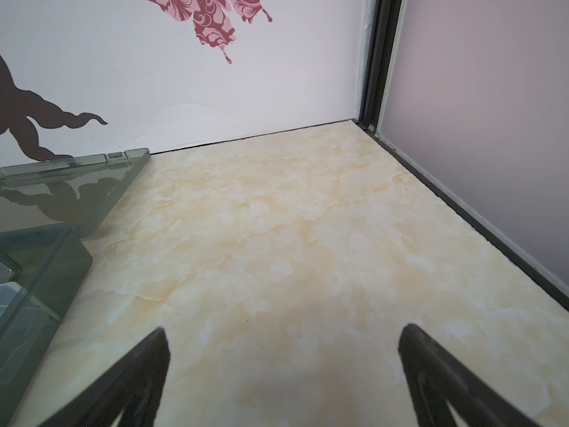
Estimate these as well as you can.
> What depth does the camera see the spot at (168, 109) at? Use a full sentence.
From where the picture was taken, the spot at (168, 109) is about 0.411m away.
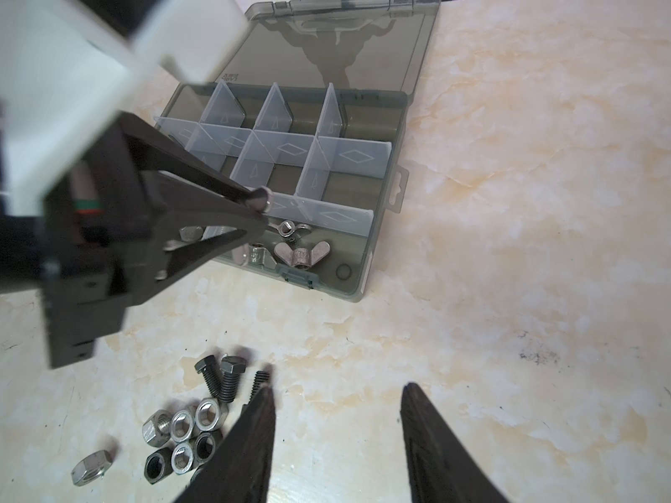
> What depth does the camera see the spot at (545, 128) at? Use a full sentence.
From where the picture was taken, the spot at (545, 128) is about 0.277m away.
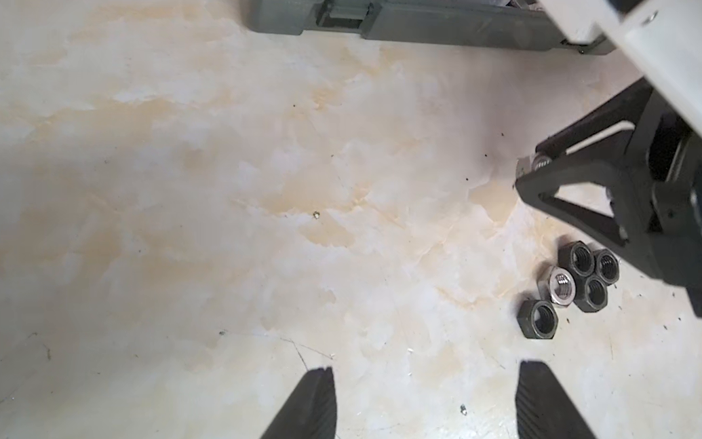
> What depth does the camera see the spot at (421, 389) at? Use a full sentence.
From where the picture was taken, the spot at (421, 389) is about 0.252m away.
